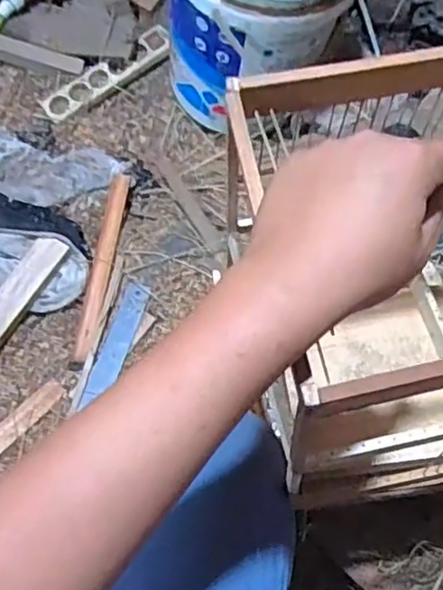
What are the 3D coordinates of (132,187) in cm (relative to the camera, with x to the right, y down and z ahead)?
(-15.2, -17.6, 110.8)

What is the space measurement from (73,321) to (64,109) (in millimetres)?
442

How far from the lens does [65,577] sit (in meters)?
0.273

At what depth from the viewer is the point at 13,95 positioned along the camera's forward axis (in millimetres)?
1240

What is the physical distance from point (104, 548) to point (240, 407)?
0.091 metres

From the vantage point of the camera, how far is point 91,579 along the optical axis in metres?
0.279

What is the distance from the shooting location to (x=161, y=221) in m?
1.093

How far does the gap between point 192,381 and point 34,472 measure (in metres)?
0.086

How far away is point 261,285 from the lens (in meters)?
0.294

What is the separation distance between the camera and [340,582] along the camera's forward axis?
0.755 m

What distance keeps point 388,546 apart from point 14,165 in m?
0.851

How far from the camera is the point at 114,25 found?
1.257m

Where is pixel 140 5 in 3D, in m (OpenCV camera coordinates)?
(-0.153, -0.542, 1.282)

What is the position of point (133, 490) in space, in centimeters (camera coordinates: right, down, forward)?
(-4.0, 9.1, 28.1)

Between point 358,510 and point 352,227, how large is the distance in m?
0.574

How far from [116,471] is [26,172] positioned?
2.982ft

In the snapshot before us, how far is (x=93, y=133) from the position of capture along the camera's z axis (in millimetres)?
1201

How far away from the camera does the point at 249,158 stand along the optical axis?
0.388 metres
